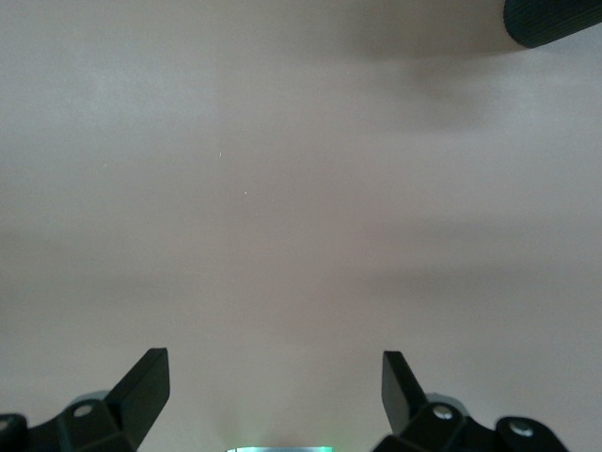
Prompt: Which would the camera see as farther away: pixel (20,113) or pixel (357,408)?
Response: pixel (357,408)

Prompt: farther from camera: pixel (140,367) than pixel (253,108)? Reply YES or NO.
Response: NO

Prompt: What's the distance between pixel (521,61) and pixel (419,316)? Give it in millimeters. A rough figure will do.
Response: 410

Prompt: How far does the camera sit from pixel (243,108)? Give it in millimeters. A rough figure will do.
Response: 522

